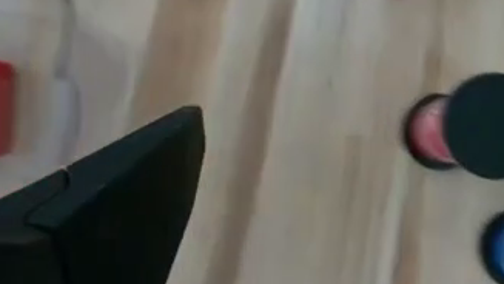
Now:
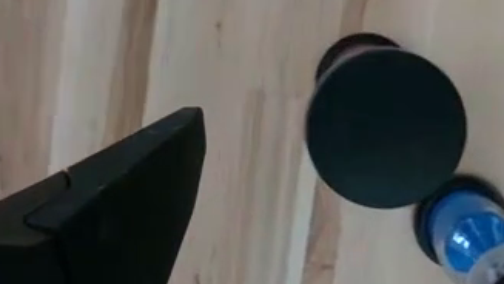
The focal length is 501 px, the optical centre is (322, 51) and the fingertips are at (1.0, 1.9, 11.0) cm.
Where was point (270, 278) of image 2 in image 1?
out of view
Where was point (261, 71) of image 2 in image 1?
[359, 120]
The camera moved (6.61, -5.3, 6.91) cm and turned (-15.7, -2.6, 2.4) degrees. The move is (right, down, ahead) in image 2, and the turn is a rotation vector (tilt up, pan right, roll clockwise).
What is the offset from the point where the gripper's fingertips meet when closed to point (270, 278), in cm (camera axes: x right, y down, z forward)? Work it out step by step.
Match in image 1: out of view, so can't triangulate
Estimated depth ≈ 24.8 cm
Right of the camera = (x − centre x) × depth ÷ focal length = (270 − 322) × 24.8 ÷ 501 = -2.6 cm
Down from the camera = (y − centre y) × depth ÷ focal length = (278 − 51) × 24.8 ÷ 501 = 11.2 cm
Offset = (right, down, depth) − fingertips = (-2.6, 11.2, 24.8) − (1.0, 1.9, 11.0) = (-3.6, 9.3, 13.8) cm
Is that point where the fingertips would close? no
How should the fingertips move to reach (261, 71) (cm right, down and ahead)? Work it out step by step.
Match in image 1: (359, 120)
Lens distortion: small
With the camera's turn undone = (359, 120) rotated by (15.7, 2.6, -2.4) degrees = (382, -20)
Disparity in x = 382 − 261 = 121 px
Pixels from centre = 382 − 322 = 60 px
Depth = (focal length × move right − pixels from centre × move ahead) ÷ disparity = (501 × 6.61 − 60 × 6.91) ÷ 121 = (3311.61 − 414.6) ÷ 121 = 2897.01 ÷ 121 = 23.9 cm
Right of the camera = (x − centre x) × depth ÷ focal length = (261 − 322) × 23.9 ÷ 501 = -2.9 cm
Down from the camera = (y − centre y) × depth ÷ focal length = (71 − 51) × 23.9 ÷ 501 = 1.0 cm
Offset = (right, down, depth) − fingertips = (-2.9, 1.0, 23.9) − (1.0, 1.9, 11.0) = (-3.9, -0.9, 12.9) cm
Is that point where the fingertips would close? no
